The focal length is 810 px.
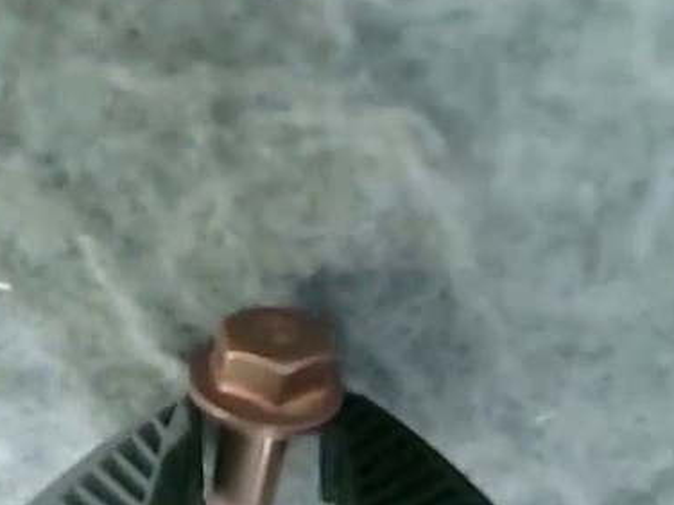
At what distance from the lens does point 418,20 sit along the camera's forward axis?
0.102m

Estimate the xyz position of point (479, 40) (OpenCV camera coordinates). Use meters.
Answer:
(0.017, -0.026, 0.103)

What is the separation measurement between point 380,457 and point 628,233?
45 millimetres

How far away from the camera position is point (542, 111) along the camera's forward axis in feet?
0.350

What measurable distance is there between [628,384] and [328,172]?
0.183ft

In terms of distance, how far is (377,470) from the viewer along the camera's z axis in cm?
10.3

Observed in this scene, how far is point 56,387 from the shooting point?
119mm

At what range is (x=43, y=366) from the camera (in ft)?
0.385

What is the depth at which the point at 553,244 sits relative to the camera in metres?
0.114

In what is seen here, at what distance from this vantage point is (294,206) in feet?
0.361

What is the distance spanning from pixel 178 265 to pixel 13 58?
3.3cm

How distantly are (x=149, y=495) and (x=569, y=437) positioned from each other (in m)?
0.066

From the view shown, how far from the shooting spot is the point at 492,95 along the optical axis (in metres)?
0.105

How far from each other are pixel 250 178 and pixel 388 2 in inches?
1.09

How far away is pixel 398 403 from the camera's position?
12.2cm

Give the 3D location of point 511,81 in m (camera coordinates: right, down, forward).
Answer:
(0.022, -0.021, 0.105)

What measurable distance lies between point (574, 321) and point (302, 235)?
0.041 metres

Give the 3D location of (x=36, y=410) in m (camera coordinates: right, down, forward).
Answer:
(-0.046, 0.024, 0.120)
